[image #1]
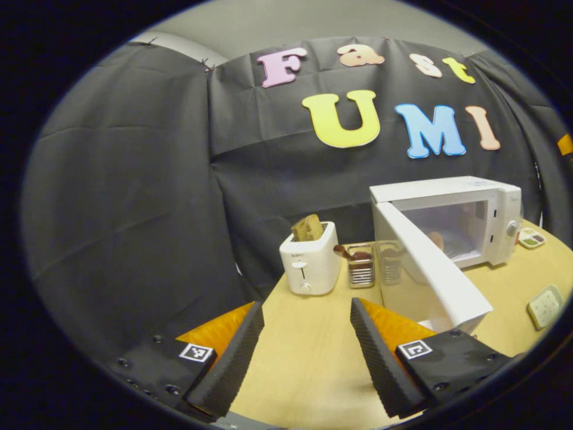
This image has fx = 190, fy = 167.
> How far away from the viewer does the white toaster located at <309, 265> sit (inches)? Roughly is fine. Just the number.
18
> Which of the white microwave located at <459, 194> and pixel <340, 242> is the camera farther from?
pixel <340, 242>
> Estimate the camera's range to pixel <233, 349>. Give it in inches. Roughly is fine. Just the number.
3
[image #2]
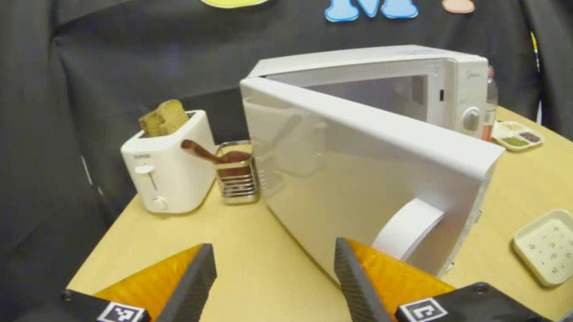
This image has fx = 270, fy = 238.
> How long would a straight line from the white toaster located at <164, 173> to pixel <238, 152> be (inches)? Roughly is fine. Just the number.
6
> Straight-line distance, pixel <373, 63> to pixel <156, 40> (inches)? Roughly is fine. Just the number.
25
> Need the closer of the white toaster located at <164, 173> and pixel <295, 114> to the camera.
pixel <295, 114>
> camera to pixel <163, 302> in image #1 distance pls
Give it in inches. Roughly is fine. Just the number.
21
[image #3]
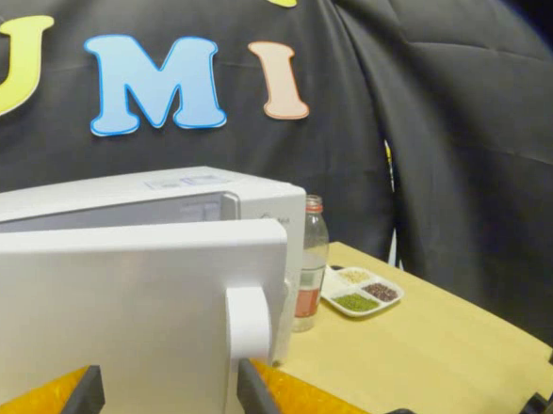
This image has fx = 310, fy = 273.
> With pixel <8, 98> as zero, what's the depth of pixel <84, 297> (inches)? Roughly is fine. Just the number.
-11
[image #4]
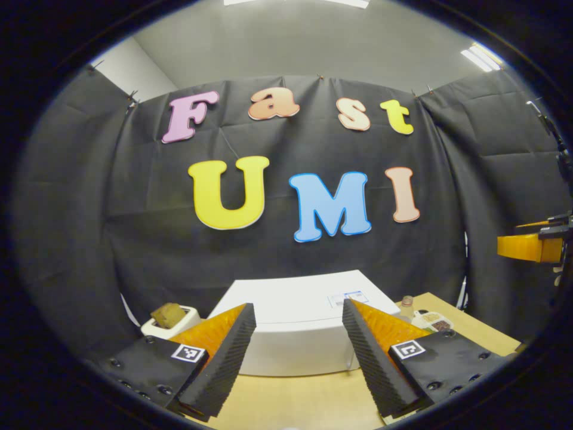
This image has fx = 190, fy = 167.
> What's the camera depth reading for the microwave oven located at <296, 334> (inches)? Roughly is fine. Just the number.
12
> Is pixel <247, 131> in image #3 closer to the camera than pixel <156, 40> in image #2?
No
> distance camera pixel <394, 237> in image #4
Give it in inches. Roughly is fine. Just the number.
32
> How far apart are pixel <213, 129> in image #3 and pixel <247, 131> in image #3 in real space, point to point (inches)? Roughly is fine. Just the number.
4
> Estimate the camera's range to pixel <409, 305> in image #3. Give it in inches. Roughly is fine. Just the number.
22
